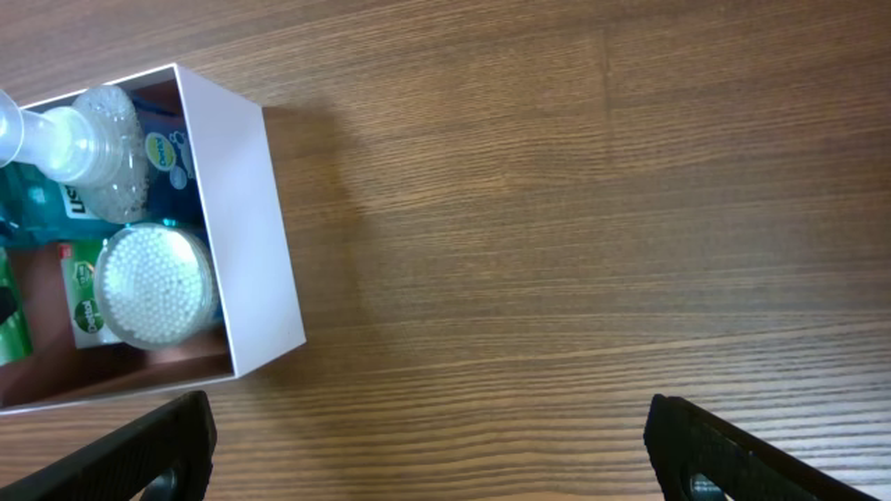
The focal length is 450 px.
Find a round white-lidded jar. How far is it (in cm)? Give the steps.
Pixel: (156, 283)
Edge pixels: (142, 224), (167, 346)
Apparent span = √((167 − 142)² + (346 − 224)²) = 125 px
Actual span ≈ 7.8 cm
Distance from the camera = focal length × actual span ÷ apparent span = 450 × 7.8 ÷ 125 = 28.1 cm
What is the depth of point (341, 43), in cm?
34.2
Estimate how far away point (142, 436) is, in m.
0.071
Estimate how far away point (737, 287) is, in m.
0.305
